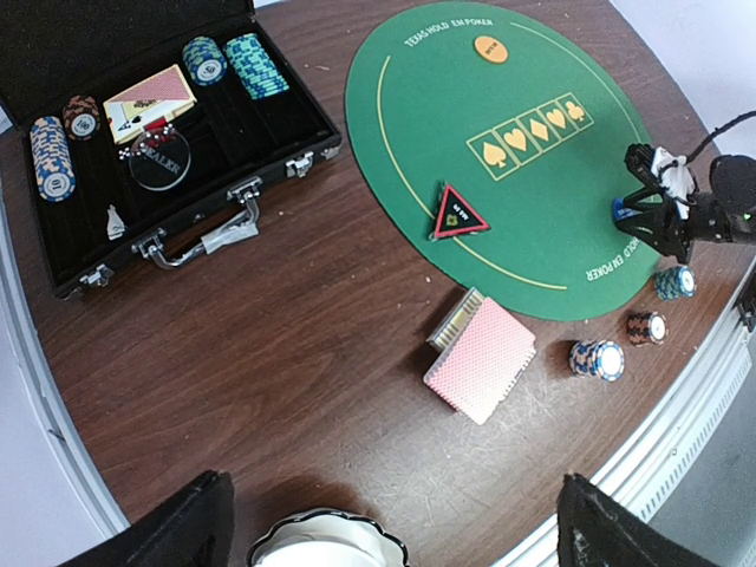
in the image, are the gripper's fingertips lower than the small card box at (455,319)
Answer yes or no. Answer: yes
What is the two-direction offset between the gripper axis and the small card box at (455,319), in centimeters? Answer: right 5.7 cm, down 8.0 cm
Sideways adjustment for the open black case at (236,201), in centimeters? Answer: left 13.7 cm
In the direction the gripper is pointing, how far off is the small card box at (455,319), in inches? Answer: about 9.9 in
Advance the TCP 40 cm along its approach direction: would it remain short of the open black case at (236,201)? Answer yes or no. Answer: no
